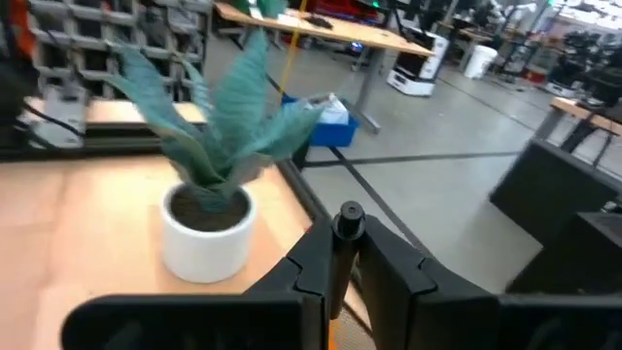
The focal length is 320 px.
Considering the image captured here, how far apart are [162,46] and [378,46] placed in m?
1.502

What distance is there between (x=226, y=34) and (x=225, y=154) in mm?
3937

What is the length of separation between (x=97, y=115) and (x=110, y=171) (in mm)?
145

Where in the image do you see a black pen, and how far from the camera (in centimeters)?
(348, 242), 9.8 centimeters

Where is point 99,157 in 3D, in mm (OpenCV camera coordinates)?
(-303, -28, 443)

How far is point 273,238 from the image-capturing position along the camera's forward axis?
1.329 ft

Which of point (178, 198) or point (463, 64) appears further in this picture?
point (463, 64)

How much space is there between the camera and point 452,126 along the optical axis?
3.527 meters

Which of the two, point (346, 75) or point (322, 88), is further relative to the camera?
point (346, 75)

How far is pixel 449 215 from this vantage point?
2.130 meters

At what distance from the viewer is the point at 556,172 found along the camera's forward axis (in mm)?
2021

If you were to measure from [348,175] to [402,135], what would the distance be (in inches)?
41.54

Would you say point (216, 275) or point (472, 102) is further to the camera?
point (472, 102)

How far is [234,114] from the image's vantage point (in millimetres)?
308

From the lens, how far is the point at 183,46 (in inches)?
73.36

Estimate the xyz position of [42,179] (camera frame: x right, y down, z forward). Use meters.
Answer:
(-0.337, 0.003, 0.387)

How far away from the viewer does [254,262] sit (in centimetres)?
36.8

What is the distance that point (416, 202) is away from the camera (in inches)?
84.78
